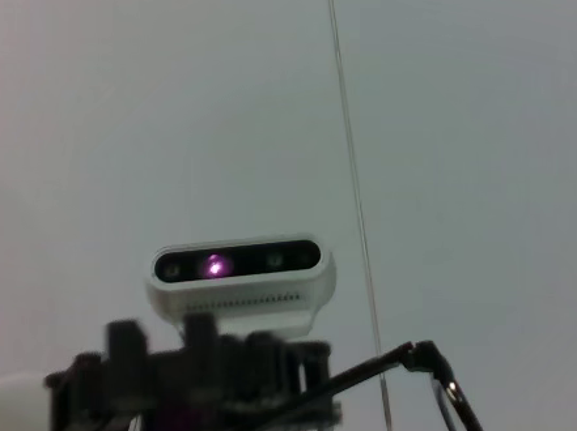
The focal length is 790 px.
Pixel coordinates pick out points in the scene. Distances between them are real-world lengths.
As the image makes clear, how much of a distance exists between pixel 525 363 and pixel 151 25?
19.84 inches

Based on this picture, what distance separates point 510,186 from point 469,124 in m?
0.076

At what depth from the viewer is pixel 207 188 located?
792 mm

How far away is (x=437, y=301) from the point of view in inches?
30.89

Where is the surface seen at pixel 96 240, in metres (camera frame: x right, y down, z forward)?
(-0.186, 0.025, 0.790)

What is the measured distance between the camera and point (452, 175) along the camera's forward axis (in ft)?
2.595

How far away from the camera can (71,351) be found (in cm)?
78.0

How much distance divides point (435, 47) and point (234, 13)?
20.4cm

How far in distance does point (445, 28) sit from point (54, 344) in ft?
1.627

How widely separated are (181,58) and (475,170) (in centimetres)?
31.5

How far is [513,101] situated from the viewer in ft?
2.606

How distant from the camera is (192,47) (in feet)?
2.629

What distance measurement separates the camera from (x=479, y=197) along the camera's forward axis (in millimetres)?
790

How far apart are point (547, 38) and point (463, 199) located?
0.612 ft

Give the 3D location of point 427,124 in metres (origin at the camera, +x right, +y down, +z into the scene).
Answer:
(0.140, -0.092, 0.794)

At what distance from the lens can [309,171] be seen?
79.2 centimetres

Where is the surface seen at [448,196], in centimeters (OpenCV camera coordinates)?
(16.1, -1.9, 79.0)

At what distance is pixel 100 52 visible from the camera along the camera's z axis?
80.3 centimetres
